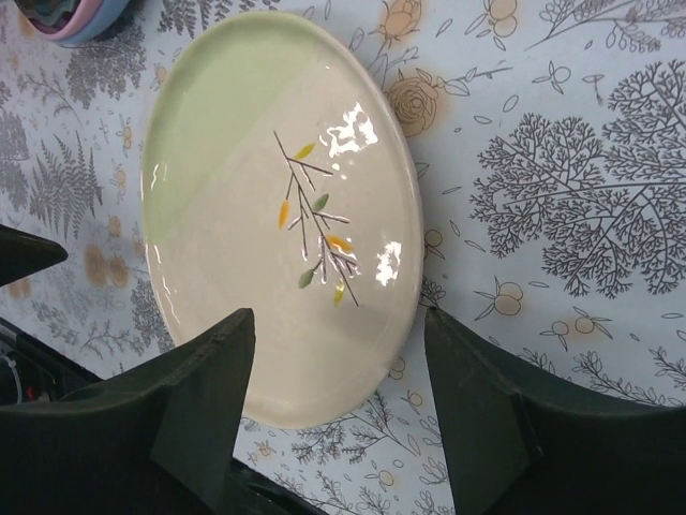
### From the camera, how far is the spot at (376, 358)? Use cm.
18.1 centimeters.

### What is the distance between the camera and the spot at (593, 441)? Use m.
0.049 meters.

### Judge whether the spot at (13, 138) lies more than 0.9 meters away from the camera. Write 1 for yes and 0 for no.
0

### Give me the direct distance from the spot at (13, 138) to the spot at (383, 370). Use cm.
48.6 centimeters.

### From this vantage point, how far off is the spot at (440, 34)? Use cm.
18.0 centimeters.

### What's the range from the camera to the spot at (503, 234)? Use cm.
17.9 centimeters.

